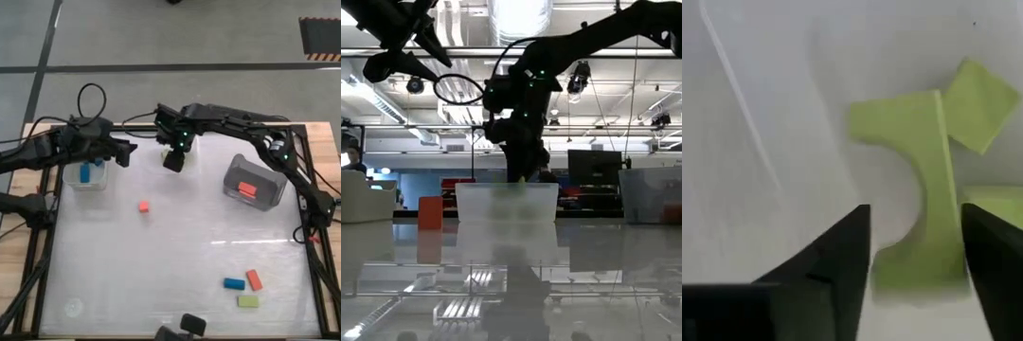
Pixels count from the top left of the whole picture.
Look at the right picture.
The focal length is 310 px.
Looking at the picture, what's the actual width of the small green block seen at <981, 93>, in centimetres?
2.9 centimetres
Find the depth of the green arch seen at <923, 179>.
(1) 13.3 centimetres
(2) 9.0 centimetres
(2) 9.0 centimetres
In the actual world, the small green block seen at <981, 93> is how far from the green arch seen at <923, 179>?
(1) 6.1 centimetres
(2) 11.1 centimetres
(1) 6.1 centimetres
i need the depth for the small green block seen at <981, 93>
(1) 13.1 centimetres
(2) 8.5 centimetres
(1) 13.1 centimetres
